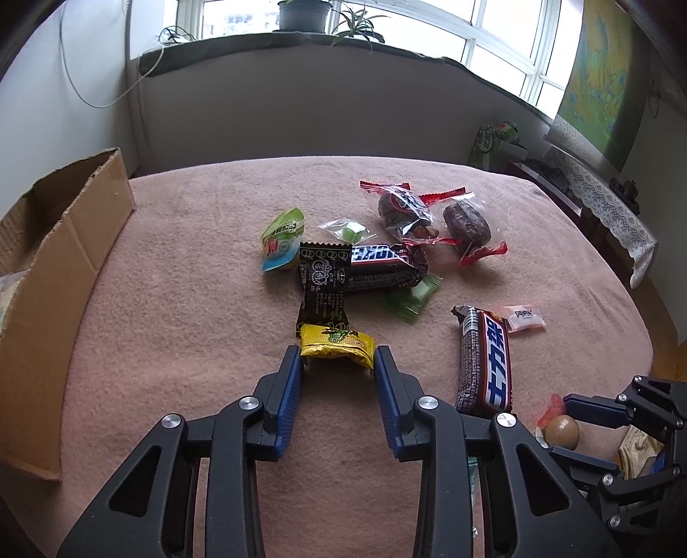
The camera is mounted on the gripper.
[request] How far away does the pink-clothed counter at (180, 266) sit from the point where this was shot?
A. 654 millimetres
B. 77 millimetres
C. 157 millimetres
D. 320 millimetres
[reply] C.
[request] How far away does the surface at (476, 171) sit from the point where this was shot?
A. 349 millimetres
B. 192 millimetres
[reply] A.
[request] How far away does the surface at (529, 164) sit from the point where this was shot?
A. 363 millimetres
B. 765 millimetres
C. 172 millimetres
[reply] B.
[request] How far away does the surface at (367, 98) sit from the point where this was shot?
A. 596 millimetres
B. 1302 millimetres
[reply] A.
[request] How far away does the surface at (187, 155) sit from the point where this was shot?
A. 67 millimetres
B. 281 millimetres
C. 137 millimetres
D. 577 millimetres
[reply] D.
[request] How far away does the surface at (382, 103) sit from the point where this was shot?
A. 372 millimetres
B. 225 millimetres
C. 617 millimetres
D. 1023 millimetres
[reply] C.
